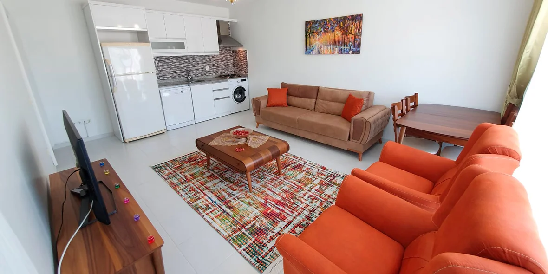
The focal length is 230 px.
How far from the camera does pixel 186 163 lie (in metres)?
3.25

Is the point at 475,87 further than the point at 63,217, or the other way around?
the point at 475,87

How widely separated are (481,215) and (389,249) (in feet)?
2.10

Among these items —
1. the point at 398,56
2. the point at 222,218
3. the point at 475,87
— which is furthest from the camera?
the point at 398,56

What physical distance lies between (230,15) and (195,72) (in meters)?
1.75

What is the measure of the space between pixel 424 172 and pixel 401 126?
55cm

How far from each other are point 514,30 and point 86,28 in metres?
5.96

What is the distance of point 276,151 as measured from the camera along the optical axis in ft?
8.77

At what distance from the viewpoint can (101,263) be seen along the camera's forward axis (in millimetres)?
1048

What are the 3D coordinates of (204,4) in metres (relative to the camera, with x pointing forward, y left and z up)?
(5.17, 1.59, 3.02)

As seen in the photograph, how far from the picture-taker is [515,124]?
182 cm

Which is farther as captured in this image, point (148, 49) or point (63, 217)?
point (148, 49)

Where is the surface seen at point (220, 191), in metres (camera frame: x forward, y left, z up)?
(2.58, 0.61, -0.62)

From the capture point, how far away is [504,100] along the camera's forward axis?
2623mm

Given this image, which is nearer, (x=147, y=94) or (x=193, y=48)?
(x=147, y=94)

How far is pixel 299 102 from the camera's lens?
443cm

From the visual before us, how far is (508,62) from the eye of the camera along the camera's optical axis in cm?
255

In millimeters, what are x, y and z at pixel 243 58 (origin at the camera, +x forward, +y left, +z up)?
(5738, 780, 1976)

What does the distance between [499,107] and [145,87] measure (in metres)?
5.16

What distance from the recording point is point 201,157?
3422 millimetres

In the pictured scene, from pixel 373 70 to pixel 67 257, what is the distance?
3.94 metres

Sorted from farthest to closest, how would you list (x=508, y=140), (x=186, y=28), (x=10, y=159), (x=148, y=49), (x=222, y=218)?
(x=186, y=28) > (x=148, y=49) > (x=222, y=218) > (x=508, y=140) > (x=10, y=159)

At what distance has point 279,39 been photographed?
15.6ft
